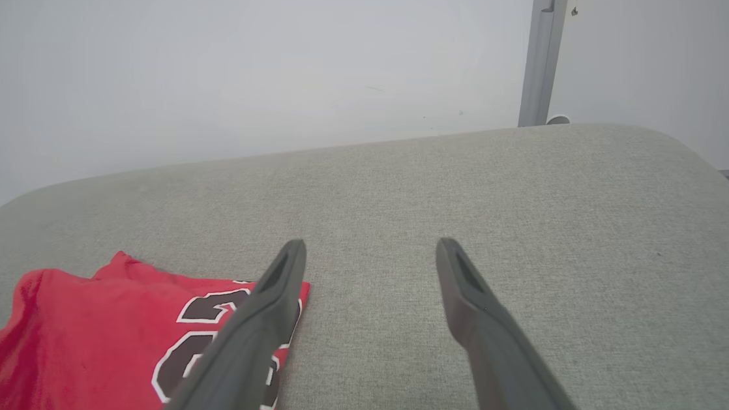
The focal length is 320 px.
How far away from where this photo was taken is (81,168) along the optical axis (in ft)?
2.43

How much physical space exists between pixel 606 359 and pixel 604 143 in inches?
11.10

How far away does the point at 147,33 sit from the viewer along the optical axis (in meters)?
0.55

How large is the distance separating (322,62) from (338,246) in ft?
1.31

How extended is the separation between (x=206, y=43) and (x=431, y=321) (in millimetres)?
591

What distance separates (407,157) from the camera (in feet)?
1.34

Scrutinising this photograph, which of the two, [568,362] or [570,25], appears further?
[570,25]

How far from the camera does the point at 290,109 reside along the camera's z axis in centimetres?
62.6

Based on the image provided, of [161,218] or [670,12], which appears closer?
[161,218]

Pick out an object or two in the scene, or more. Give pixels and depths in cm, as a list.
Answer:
- garment (97,343): 20.9 cm

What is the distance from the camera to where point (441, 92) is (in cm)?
59.2

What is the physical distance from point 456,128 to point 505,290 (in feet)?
1.49

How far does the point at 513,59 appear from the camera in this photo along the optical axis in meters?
0.55

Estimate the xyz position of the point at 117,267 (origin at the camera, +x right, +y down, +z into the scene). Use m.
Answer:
(-0.233, 0.059, 0.299)

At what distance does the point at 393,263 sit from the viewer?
0.28m

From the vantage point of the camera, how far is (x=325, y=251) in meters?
0.30

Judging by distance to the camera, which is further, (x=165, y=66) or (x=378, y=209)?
(x=165, y=66)

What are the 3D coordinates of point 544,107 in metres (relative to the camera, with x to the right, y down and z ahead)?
(0.366, -0.199, 0.640)
